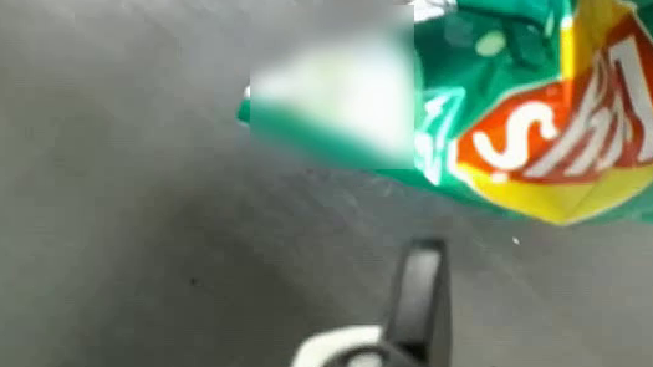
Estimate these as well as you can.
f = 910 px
Please identify which of the surface at (x=541, y=251) and the surface at (x=547, y=138) is nearest the camera. The surface at (x=547, y=138) is closer.
Please identify which of the surface at (x=305, y=295) and the surface at (x=0, y=120) is nearest the camera. The surface at (x=0, y=120) is closer.
Please identify which of the surface at (x=605, y=146) and the surface at (x=631, y=260) is nearest the camera. The surface at (x=605, y=146) is closer.
Find the distance between the surface at (x=208, y=143) and the camera. About 0.268 m from the camera.
